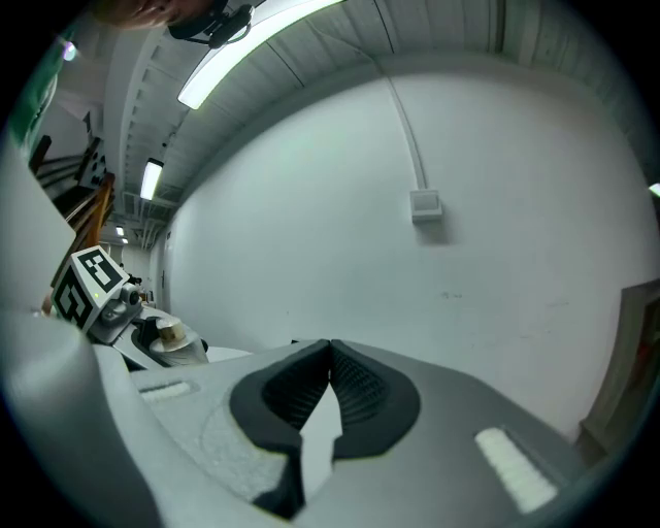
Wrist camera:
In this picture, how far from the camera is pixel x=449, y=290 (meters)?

0.386

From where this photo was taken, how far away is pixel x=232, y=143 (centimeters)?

114.8

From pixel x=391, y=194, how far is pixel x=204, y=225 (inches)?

57.8

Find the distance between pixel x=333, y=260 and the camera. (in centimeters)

55.5

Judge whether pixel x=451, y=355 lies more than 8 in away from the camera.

Yes.

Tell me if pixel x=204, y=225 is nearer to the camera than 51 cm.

No.

